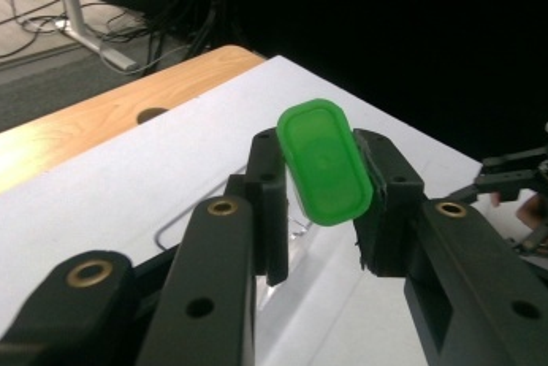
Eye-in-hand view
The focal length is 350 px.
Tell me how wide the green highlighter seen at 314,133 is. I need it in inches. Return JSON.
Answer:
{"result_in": 0.7}
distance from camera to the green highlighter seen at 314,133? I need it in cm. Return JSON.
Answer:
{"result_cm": 8.8}
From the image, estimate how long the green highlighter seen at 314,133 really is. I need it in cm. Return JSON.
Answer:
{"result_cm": 3.2}
